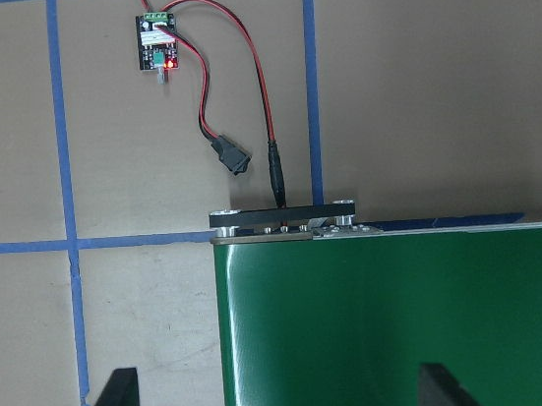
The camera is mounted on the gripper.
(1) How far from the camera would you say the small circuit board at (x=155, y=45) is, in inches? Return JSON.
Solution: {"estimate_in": 16.4}
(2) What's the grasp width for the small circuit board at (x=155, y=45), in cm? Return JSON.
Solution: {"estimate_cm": 3.4}
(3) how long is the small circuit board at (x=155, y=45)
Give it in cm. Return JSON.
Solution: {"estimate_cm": 5.0}
